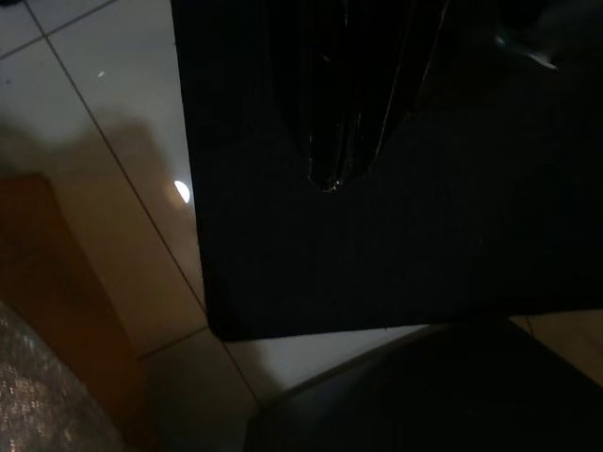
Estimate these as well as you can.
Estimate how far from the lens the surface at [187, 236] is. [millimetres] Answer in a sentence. It's roughly 688 millimeters from the lens.
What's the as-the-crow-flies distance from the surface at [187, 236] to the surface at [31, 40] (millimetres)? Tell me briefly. Estimated: 395 millimeters.
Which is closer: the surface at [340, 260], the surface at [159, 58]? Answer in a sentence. That's the surface at [159, 58].
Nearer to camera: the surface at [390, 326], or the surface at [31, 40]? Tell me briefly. Looks like the surface at [31, 40].
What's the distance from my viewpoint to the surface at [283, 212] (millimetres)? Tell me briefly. Approximately 681 millimeters.
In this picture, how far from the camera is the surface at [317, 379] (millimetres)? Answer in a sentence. I'd say 783 millimeters.
